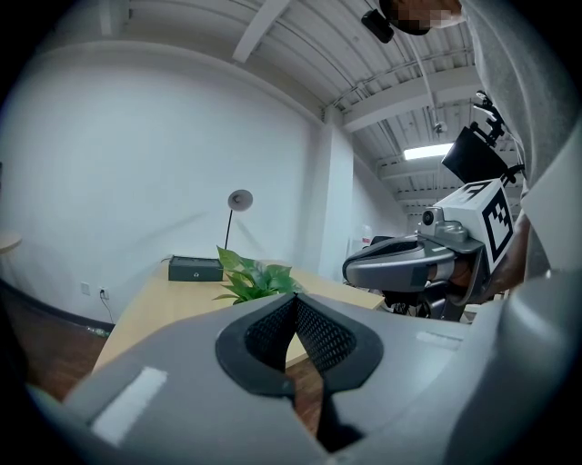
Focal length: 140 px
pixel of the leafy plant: column 255, row 280
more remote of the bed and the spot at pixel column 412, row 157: no bed visible
